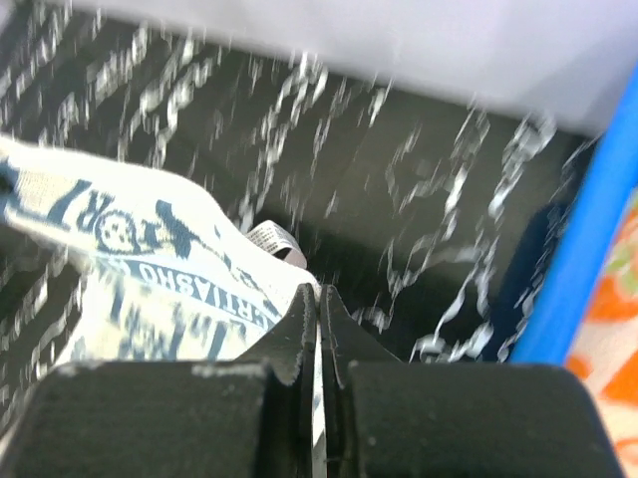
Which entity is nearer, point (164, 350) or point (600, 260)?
point (600, 260)

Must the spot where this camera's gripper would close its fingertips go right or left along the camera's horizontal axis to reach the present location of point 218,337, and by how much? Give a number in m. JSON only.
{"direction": "left", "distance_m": 0.086}

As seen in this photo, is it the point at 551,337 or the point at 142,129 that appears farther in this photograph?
the point at 142,129

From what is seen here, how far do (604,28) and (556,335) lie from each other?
0.605 feet

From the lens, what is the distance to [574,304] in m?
0.160

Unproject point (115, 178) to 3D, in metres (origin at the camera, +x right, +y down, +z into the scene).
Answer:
(-0.119, -0.037, 0.221)

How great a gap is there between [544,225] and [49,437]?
32.2 centimetres

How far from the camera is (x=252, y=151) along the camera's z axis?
15.07 inches

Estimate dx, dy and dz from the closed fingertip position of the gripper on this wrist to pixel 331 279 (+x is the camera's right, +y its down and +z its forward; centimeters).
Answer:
(0.9, 1.1, 17.7)

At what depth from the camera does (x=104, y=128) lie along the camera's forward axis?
1.476 feet

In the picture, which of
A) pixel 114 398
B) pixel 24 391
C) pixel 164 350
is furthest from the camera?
pixel 24 391

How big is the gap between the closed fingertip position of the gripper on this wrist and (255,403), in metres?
0.115

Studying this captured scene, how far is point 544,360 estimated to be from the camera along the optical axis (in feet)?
0.510

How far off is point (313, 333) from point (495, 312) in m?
0.229

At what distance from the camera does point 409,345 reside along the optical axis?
29.5cm

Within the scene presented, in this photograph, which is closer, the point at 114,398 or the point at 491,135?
the point at 114,398

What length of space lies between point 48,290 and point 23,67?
13.12 inches

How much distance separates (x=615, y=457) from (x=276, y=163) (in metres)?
0.359

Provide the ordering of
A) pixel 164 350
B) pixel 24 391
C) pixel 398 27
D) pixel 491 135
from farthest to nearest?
pixel 24 391 > pixel 164 350 > pixel 491 135 > pixel 398 27

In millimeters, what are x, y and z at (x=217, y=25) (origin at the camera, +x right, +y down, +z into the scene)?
(-115, -239, 424)

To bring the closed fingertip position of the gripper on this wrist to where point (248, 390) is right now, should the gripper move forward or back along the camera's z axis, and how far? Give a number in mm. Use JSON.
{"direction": "back", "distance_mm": 116}

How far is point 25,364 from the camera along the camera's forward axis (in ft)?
1.278

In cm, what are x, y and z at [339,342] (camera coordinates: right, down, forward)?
(0.4, 2.3, 9.0)

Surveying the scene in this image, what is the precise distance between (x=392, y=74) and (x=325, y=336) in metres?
0.324

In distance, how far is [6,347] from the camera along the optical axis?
40.2 centimetres

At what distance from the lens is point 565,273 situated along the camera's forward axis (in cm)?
16.5

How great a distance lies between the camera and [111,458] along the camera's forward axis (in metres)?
0.030
